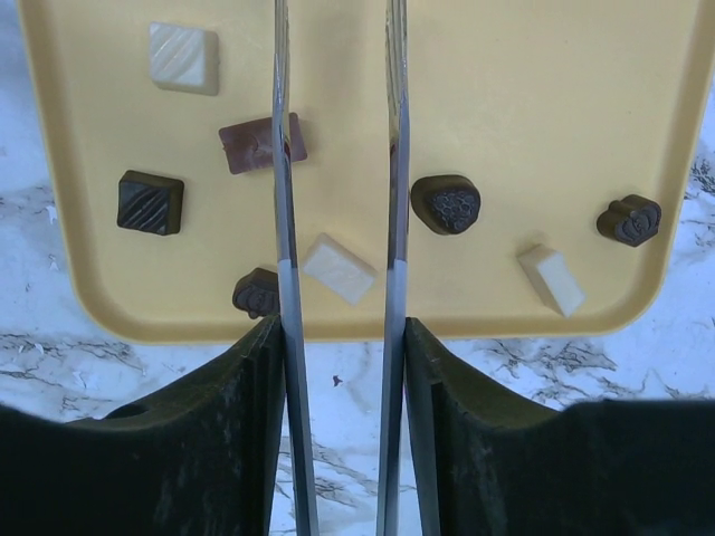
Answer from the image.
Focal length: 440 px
Suppose the image is mirrored so that its top and bottom trade places. Is the yellow tray located at column 564, row 103 then on the left or right side?
Answer: right
If the gripper must move toward the cream-white cube located at column 182, row 53, should it shift left or right in the camera image?
Answer: left
